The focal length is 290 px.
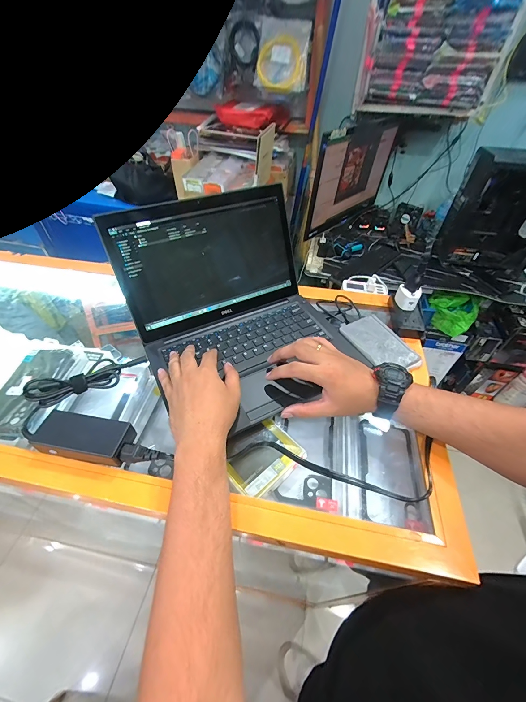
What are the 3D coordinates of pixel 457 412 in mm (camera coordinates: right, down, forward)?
(232, 73, 348)

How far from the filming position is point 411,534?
12.30 inches

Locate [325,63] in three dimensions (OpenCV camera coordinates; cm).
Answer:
(24.1, -111.6, 113.9)

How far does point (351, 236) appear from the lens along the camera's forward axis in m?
1.591

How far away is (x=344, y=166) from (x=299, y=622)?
5.581 ft

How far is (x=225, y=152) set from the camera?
1309mm

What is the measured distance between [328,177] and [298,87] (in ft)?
1.295

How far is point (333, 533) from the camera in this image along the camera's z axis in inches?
12.29

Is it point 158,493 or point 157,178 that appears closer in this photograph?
point 158,493

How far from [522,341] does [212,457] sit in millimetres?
1655

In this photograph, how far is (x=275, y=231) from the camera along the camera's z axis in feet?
1.724

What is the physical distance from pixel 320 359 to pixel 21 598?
155.9 centimetres

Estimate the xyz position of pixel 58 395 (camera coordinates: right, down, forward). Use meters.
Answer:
(-0.276, 0.060, 0.397)

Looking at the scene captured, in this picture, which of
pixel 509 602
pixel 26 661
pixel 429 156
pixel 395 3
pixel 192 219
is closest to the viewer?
pixel 509 602

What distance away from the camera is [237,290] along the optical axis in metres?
0.526

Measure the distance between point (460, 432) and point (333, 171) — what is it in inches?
40.91

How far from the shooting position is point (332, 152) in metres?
0.976

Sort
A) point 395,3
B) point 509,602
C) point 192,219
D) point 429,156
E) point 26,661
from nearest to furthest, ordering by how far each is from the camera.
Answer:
1. point 509,602
2. point 192,219
3. point 395,3
4. point 26,661
5. point 429,156

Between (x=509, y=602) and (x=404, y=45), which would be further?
(x=404, y=45)

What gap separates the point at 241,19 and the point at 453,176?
1130mm

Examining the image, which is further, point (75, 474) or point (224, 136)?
point (224, 136)

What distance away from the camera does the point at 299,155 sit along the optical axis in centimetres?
153.0

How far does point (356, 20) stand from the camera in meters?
1.088
